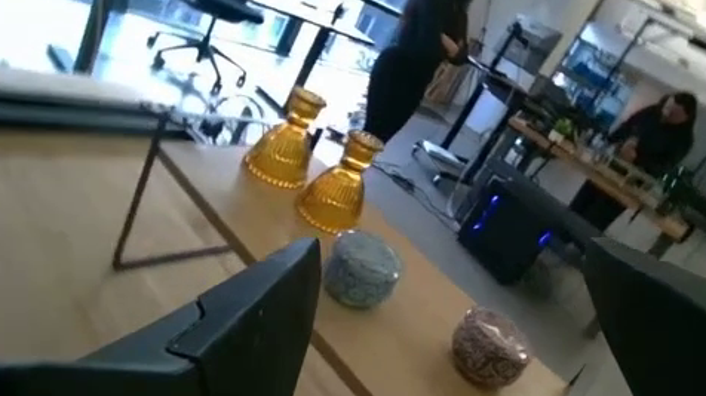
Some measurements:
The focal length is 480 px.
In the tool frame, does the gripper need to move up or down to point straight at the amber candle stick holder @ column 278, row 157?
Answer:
Down.
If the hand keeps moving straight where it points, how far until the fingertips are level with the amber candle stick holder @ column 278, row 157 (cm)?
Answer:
Approx. 36.8 cm.
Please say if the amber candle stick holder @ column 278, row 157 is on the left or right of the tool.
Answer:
Left.
